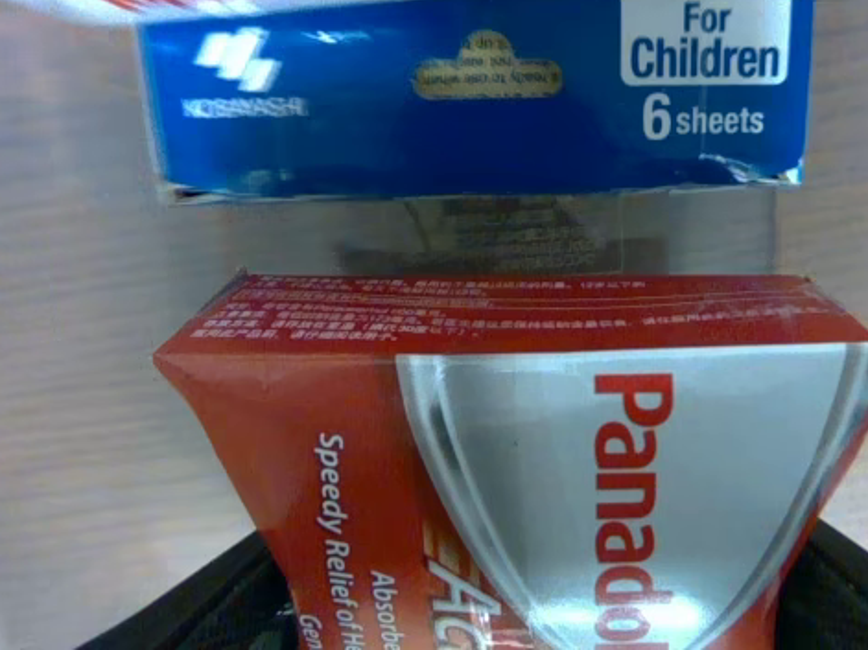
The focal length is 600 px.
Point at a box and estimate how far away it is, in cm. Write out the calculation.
Pixel: (535, 455)
Endpoints: (223, 463), (846, 463)
Apparent size = 846 − 223 = 623 px
True size ≈ 6.9 cm
Depth = focal length × true size ÷ apparent size = 600 × 6.9 ÷ 623 = 6.6 cm
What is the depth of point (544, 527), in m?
0.067
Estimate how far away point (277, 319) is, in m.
0.068
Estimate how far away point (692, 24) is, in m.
0.087
